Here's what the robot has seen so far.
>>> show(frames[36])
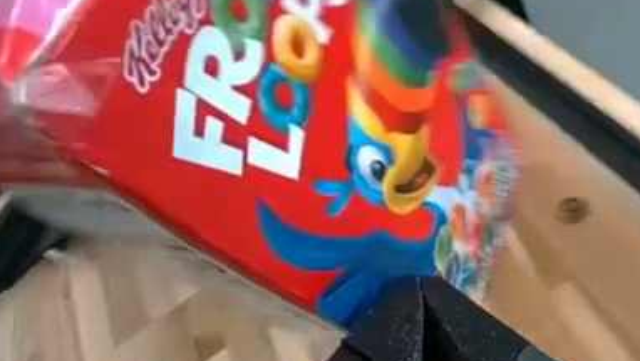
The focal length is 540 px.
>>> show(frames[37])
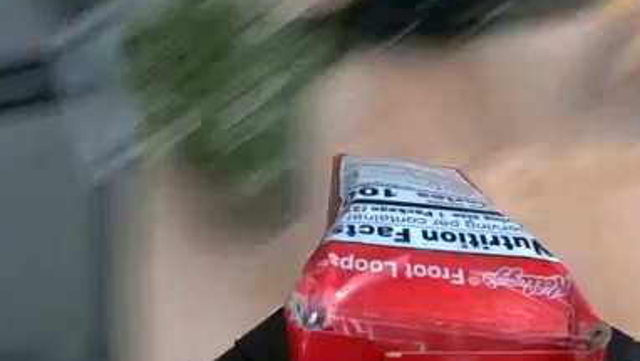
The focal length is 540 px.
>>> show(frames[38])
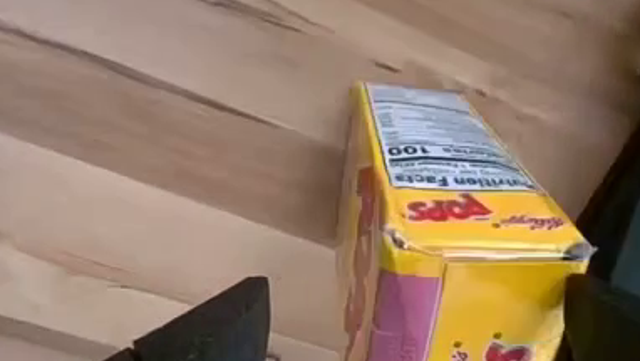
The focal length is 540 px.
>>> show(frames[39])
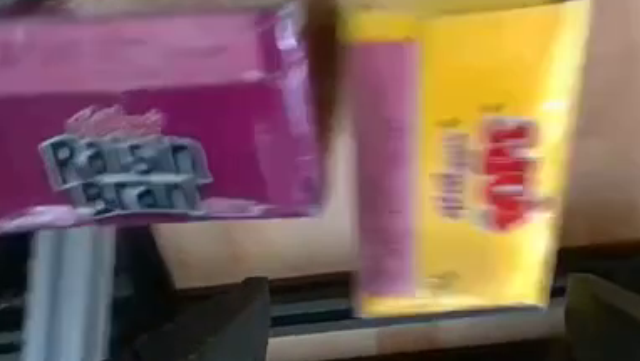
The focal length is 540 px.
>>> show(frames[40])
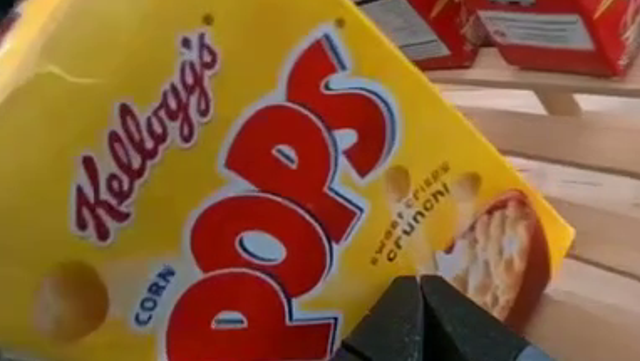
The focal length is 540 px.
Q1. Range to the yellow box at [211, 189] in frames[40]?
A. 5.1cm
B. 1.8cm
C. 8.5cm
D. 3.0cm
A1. C.

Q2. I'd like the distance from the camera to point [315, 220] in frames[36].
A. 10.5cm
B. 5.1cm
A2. A.

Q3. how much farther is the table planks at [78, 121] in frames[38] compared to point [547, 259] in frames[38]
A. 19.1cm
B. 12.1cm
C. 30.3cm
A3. B.

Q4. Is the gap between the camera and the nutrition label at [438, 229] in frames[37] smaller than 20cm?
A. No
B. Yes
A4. B.

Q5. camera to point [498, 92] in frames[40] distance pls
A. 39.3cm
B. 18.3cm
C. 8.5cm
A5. B.

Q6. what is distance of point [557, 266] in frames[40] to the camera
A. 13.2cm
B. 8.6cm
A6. A.

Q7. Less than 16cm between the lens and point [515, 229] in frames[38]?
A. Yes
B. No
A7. A.

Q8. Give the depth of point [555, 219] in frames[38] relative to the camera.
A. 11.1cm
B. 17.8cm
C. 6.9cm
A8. A.

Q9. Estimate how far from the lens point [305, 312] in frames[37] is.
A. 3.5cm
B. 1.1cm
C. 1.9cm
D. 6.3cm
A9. D.

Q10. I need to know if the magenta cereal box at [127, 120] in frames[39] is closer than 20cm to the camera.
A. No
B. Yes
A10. B.

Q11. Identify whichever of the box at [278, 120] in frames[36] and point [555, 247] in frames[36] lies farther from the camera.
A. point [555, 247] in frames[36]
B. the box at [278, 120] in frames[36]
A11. A.

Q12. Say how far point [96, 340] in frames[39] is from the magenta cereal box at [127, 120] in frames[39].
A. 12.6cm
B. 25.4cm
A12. A.

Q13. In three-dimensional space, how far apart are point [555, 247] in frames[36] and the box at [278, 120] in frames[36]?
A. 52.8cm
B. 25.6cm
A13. B.

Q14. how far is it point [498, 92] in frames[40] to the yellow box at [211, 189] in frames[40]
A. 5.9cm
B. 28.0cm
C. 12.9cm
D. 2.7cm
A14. C.

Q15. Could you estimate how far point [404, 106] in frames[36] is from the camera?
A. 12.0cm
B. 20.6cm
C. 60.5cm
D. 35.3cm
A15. A.

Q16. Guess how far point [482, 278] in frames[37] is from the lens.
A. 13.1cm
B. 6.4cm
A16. B.

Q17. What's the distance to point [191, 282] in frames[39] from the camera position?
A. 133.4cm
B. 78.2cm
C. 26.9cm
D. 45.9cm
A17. C.

